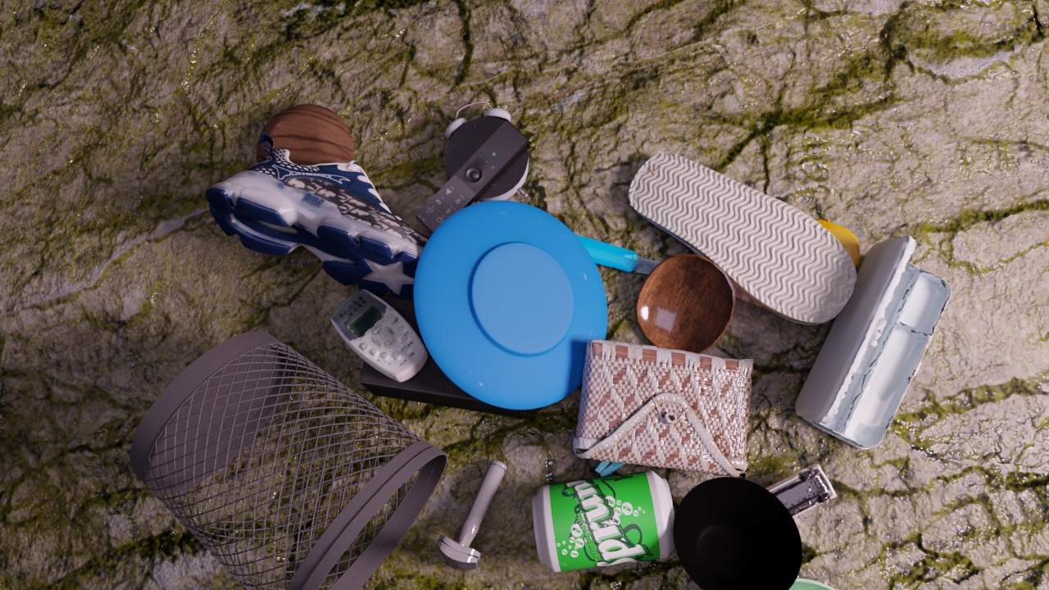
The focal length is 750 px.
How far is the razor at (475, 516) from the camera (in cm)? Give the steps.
Edges: (493, 460), (460, 569)
Real span across the line of sight ~ 12.2 cm
Span in pixels = sqrt((493 - 460)**2 + (569 - 460)**2) = 114 px
Distance = focal length * real span / span in pixels = 750 * 12.2 / 114 = 80.3 cm
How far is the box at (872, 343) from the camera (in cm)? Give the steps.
Edges: (914, 241), (825, 432)
Real span across the line of sight ~ 21.7 cm
Span in pixels = sqrt((914 - 825)**2 + (432 - 241)**2) = 211 px
Distance = focal length * real span / span in pixels = 750 * 21.7 / 211 = 77.1 cm
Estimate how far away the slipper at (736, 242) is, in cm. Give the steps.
Edges: (631, 181), (850, 297)
Real span across the line of sight ~ 27.1 cm
Span in pixels = sqrt((850 - 631)**2 + (297 - 181)**2) = 248 px
Distance = focal length * real span / span in pixels = 750 * 27.1 / 248 = 82.0 cm
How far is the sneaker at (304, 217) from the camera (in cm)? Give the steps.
Edges: (207, 189), (416, 268)
Real span across the line of sight ~ 24.3 cm
Span in pixels = sqrt((416 - 207)**2 + (268 - 189)**2) = 223 px
Distance = focal length * real span / span in pixels = 750 * 24.3 / 223 = 81.7 cm
